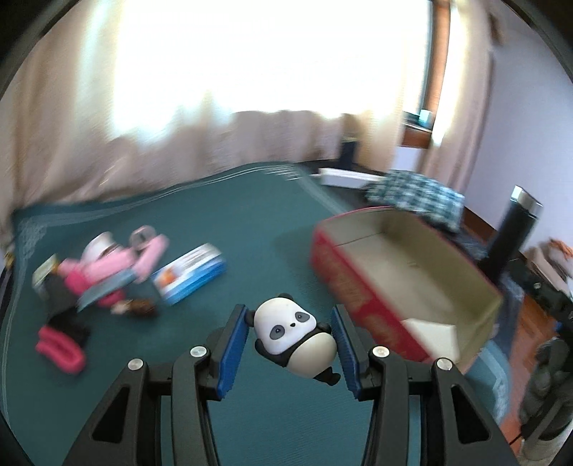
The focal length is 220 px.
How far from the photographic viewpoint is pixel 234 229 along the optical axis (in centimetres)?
34.8

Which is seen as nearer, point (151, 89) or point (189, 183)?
point (151, 89)

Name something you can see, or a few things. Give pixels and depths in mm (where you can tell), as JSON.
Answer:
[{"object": "green mat", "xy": [251, 222], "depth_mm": 365}, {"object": "blue-and-white carton", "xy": [190, 272], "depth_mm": 251}, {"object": "small brown bottle", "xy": [138, 307], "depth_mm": 203}, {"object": "red box", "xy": [344, 280], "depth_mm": 243}, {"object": "pink clip", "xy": [59, 350]}]

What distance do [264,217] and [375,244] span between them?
19.6 cm

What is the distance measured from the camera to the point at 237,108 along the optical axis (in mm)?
411

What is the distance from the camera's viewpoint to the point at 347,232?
323 millimetres

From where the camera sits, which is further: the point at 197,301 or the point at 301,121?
the point at 301,121

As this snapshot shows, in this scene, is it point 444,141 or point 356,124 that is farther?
point 444,141

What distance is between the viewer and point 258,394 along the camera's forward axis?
6.76 inches

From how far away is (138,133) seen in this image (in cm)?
31.5

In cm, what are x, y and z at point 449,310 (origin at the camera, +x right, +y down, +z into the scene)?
(22.8, 8.4, 24.6)

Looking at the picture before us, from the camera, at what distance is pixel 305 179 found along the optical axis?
50.0cm

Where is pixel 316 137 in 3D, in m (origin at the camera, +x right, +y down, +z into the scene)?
(0.078, -0.337, 0.585)

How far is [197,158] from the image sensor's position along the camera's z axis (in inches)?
17.31

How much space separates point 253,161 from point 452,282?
527 millimetres

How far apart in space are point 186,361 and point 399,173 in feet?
1.786

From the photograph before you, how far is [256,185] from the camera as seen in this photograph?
462mm

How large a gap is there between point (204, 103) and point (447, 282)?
1.816 ft
